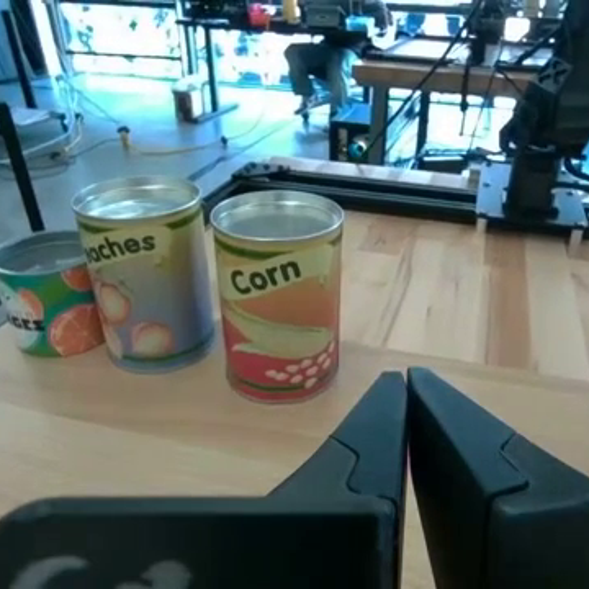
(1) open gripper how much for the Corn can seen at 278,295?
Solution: Around 6.1 cm.
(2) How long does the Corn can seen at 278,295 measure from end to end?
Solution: Around 11.7 cm.
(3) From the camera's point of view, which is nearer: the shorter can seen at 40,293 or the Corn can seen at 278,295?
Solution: The Corn can.
